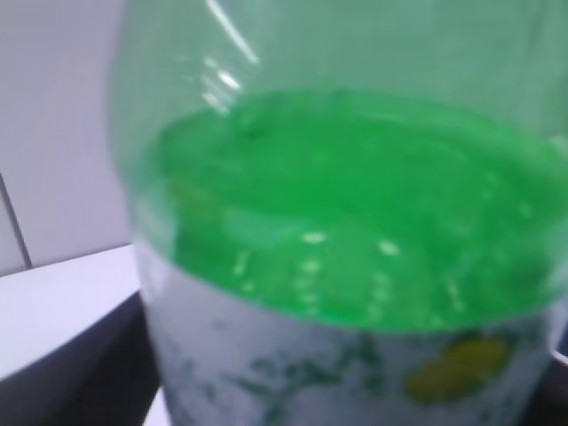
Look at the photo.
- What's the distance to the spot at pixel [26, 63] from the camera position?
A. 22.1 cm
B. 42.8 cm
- A
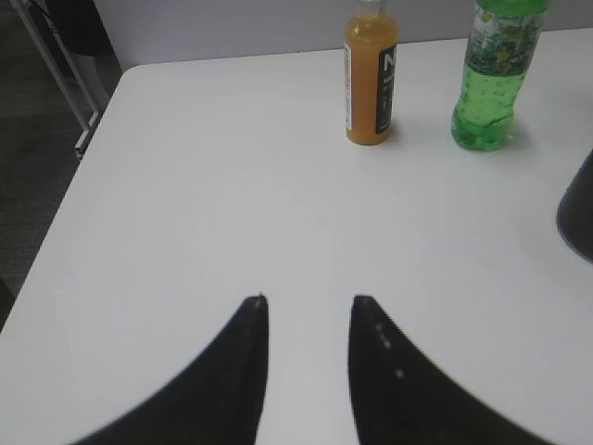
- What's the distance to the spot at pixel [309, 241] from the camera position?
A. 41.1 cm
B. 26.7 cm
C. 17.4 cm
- A
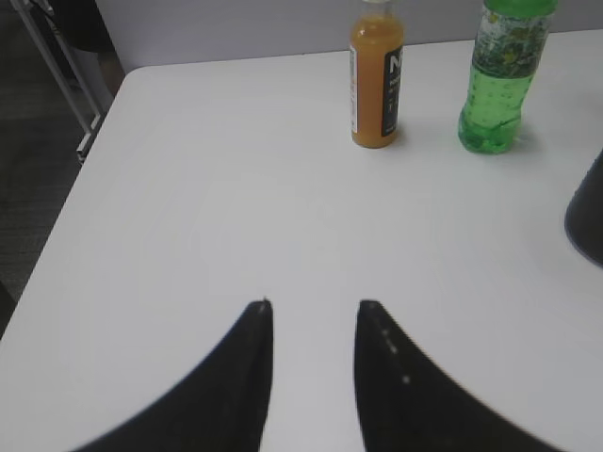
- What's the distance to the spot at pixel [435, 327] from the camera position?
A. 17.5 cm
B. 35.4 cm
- B
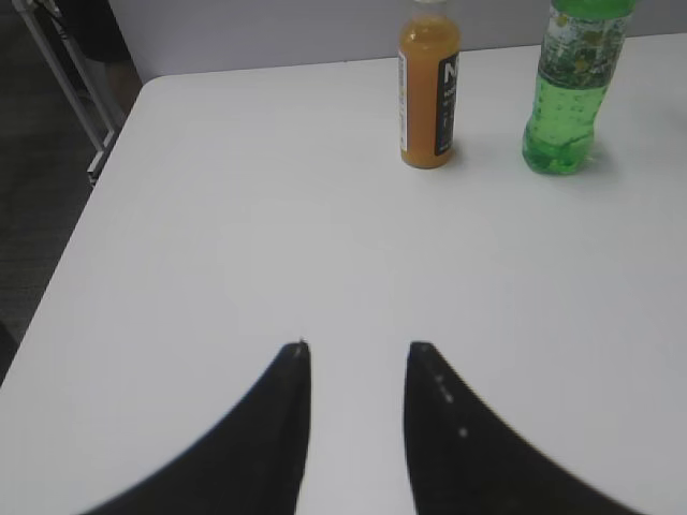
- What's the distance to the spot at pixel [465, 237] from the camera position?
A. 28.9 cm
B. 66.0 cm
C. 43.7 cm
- C
